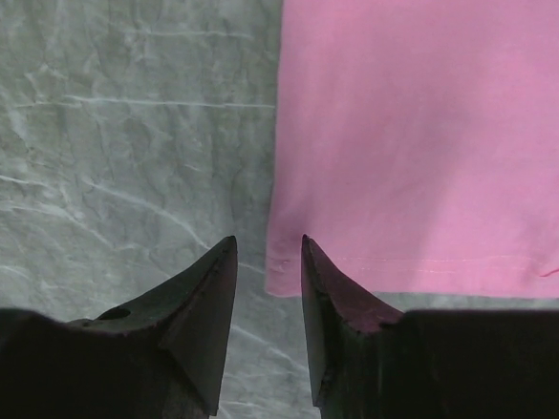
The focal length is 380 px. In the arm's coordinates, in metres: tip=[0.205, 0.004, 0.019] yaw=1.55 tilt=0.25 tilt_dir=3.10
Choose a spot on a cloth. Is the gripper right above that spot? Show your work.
Cloth: at (427, 131)
Where the gripper would land: (268, 225)
Offset right in the picture: about 0.057 m
Offset up in the picture: about 0.043 m
Picture right, in the arm's axes = (cos(yaw), sin(yaw)) = (cos(1.55), sin(1.55)) = (0.021, 1.000)
Picture up, in the arm's axes = (-sin(yaw), cos(yaw)) = (-1.000, 0.021)
Move = offset right * picture right + offset up * picture up = 0.057 * (0.021, 1.000) + 0.043 * (-1.000, 0.021) = (-0.042, 0.058) m
New position = tip + move = (0.205, 0.004) + (-0.042, 0.058) = (0.163, 0.062) m
Length of the move = sqrt((-0.042)^2 + 0.058^2) = 0.072 m
Lined up (within 0.02 m)? 0.072 >= 0.02, so no
